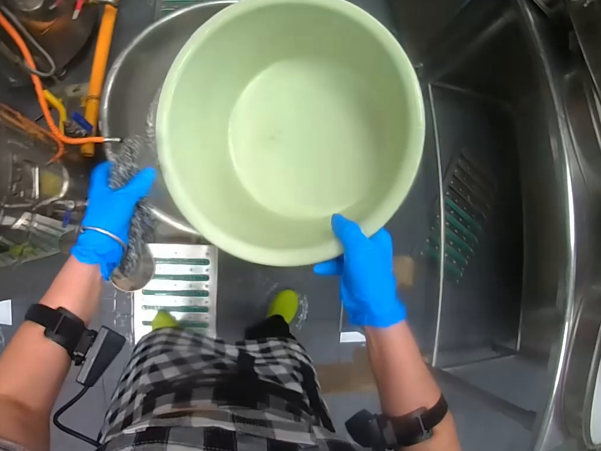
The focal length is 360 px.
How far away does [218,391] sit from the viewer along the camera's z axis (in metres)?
0.393

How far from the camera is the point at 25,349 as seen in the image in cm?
24.6

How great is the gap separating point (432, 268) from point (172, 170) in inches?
48.67

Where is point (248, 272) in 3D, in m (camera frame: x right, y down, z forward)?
(-0.182, 0.167, 1.272)

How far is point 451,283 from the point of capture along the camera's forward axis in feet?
4.797

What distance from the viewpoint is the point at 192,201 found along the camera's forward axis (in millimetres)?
438

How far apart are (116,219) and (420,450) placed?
0.410 m

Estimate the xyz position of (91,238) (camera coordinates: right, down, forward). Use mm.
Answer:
(-216, 13, 333)

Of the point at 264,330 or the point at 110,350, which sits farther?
the point at 264,330

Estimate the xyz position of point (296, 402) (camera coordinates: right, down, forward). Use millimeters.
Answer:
(3, 229, 435)

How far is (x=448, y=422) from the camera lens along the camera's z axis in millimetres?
322

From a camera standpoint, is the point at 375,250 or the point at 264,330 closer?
the point at 375,250

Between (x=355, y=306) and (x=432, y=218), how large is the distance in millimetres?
1195

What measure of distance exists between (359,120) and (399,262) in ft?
3.237

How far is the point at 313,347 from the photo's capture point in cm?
125.7

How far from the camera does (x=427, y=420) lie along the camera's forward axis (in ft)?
1.036

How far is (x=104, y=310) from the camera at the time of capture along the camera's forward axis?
1.097 m

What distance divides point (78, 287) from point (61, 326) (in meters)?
0.046

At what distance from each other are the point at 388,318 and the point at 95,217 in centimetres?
32.8

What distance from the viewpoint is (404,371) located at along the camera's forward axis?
1.081 feet
